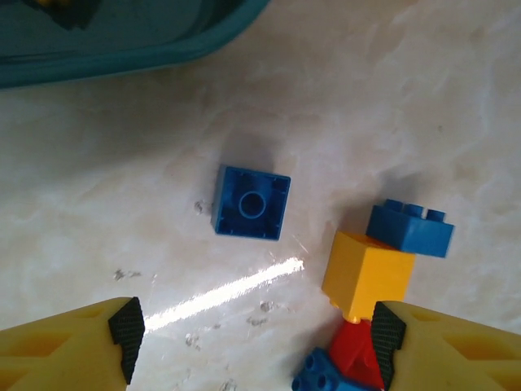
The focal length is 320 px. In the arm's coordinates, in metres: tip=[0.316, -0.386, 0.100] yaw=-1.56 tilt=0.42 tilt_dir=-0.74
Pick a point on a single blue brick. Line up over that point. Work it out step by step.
Single blue brick: pixel (252, 204)
Where the gripper would land: (212, 239)
Offset right in the image: about 0.016 m
Offset up in the image: about 0.023 m
Image right, in the arm's axes = (cos(yaw), sin(yaw)) = (cos(-1.56), sin(-1.56)) = (0.011, -1.000)
Image up, in the arm's axes = (-sin(yaw), cos(yaw)) = (1.000, 0.011)
Move = offset right * image right + offset up * image up = 0.016 * (0.011, -1.000) + 0.023 * (1.000, 0.011) = (0.023, -0.016) m
New position = tip + move = (0.316, -0.386) + (0.023, -0.016) = (0.339, -0.402) m
Distance to move = sqrt(0.023^2 + (-0.016)^2) = 0.028 m
Lined up already (within 0.02 m)? 0.028 >= 0.02, so no
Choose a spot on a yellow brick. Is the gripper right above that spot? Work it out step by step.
Yellow brick: pixel (367, 272)
Where the gripper would land: (212, 239)
Offset right in the image: about 0.074 m
Offset up in the image: about -0.014 m
Image right, in the arm's axes = (cos(yaw), sin(yaw)) = (cos(-1.56), sin(-1.56)) = (0.011, -1.000)
Image up, in the arm's axes = (-sin(yaw), cos(yaw)) = (1.000, 0.011)
Move = offset right * image right + offset up * image up = 0.074 * (0.011, -1.000) + (-0.014) * (1.000, 0.011) = (-0.013, -0.074) m
New position = tip + move = (0.316, -0.386) + (-0.013, -0.074) = (0.303, -0.460) m
Distance to move = sqrt((-0.013)^2 + (-0.074)^2) = 0.075 m
Lined up (within 0.02 m)? 0.075 >= 0.02, so no
